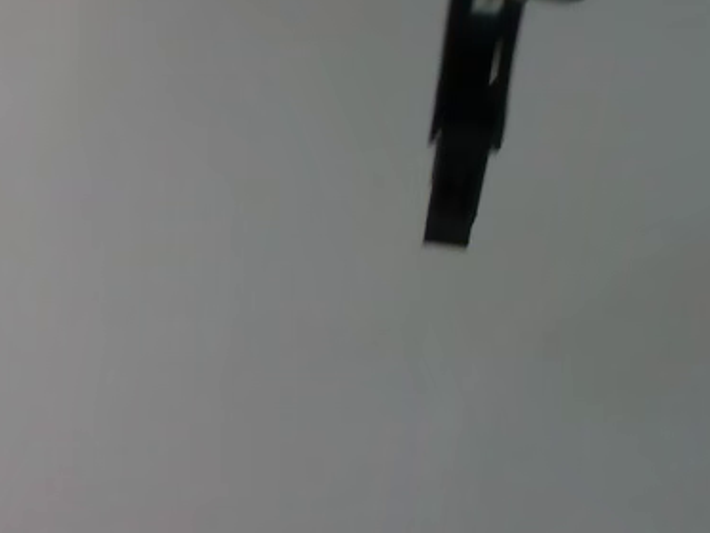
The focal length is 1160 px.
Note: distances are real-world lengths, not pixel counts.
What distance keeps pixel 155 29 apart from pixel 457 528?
0.270 m

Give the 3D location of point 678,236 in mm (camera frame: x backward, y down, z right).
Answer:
(-498, -13, 140)

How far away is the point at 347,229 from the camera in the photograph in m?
0.512

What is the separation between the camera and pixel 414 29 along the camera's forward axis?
54.0cm

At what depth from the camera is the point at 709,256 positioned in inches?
19.44

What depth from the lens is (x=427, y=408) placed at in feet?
1.586

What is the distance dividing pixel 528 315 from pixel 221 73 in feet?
0.597

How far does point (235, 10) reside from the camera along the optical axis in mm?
551

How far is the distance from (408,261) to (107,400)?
0.141 metres

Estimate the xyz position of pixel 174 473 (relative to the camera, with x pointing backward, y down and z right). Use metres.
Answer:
(-0.484, 0.086, -0.075)

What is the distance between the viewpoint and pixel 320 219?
514 millimetres

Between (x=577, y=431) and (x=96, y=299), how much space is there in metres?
0.215

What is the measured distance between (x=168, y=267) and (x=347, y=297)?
81mm

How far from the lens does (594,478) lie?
467 mm

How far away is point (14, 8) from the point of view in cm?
56.1

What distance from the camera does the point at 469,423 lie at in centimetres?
48.0

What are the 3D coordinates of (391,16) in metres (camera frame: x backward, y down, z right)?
(-0.543, -0.117, 0.017)

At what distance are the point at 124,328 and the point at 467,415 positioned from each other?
0.153 meters
